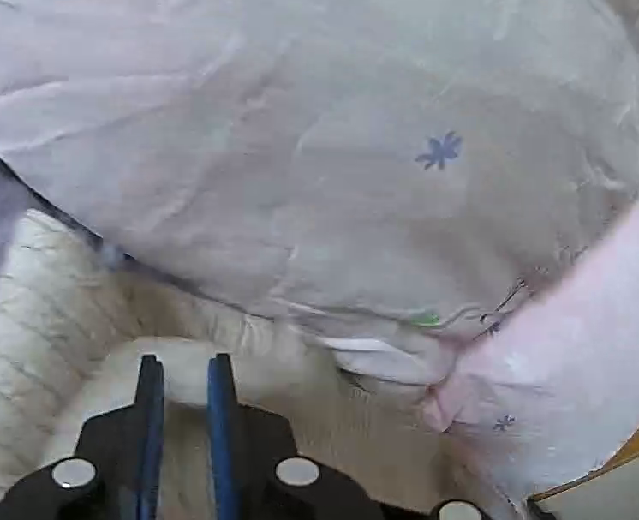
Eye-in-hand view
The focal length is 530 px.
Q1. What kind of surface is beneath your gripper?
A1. A soft, cream-coloured fabric surface, part of which looks quilted.

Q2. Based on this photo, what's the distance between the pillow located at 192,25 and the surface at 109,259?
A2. Approximately 9.8 centimeters.

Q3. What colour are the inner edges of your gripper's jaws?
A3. Blue

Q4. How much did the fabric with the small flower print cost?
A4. I can't tell from the photo.

